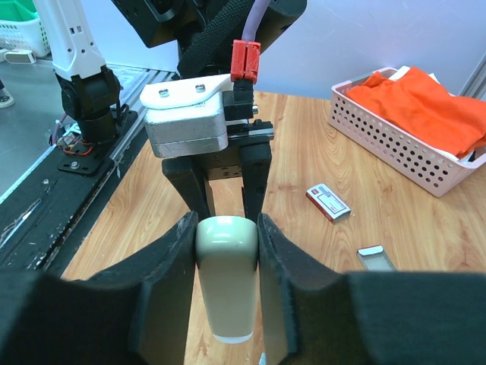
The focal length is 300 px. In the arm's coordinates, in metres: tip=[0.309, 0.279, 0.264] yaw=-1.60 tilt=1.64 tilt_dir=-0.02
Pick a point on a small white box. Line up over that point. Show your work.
Small white box: at (320, 194)
Going straight down, the gripper lands at: (214, 355)
Gap right in the image ≈ 0.159 m
Gap up in the image ≈ 0.239 m
Image right, in the arm's axes = (cos(yaw), sin(yaw)) = (cos(-1.60), sin(-1.60)) = (-0.029, -1.000)
Image up, in the arm's axes = (-sin(yaw), cos(yaw)) = (1.000, -0.029)
Move = gap right × image right + gap up × image up = 0.159 × (-0.029, -1.000) + 0.239 × (1.000, -0.029) = (0.234, -0.166) m
Target = tip + move = (0.309, 0.279) + (0.234, -0.166) = (0.543, 0.113) m
Length of the move = √(0.234² + (-0.166)²) = 0.287 m
Lined up before the move (within 0.02 m)? 0.287 ≥ 0.02, so no
